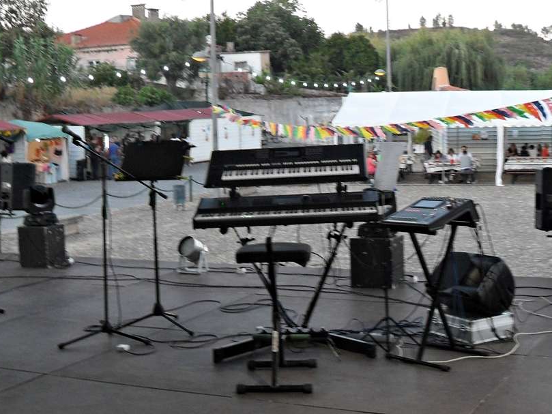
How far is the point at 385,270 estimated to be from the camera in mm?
5694

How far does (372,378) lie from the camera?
4.73 m

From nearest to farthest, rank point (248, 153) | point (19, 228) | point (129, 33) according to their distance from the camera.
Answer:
1. point (248, 153)
2. point (19, 228)
3. point (129, 33)

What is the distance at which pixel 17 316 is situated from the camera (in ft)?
22.1

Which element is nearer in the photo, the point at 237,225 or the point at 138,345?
the point at 237,225

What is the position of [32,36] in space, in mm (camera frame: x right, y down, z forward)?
(-12626, -8847, 41778)

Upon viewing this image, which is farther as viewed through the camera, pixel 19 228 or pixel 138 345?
pixel 19 228

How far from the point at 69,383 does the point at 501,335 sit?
2.84m

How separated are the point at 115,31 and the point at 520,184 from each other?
187 feet

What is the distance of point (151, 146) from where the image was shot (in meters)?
5.72

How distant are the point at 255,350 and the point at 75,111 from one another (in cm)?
3067

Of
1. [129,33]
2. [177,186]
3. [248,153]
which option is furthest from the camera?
[129,33]

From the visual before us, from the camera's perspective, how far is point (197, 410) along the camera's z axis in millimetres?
4316

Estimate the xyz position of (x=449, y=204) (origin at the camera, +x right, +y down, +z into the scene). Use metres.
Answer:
(1.10, -0.01, 5.04)

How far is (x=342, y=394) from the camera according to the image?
4.46 m

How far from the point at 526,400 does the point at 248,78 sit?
1865 inches

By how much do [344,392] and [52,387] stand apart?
1.75 meters

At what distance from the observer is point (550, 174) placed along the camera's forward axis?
7525 mm

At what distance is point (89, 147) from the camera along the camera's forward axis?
18.3 feet

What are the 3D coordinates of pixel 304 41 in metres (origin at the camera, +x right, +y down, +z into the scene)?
(2.75, -15.85, 76.51)

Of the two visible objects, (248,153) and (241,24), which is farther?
(241,24)

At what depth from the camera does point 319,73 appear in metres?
63.2

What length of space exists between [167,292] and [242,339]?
6.49 ft
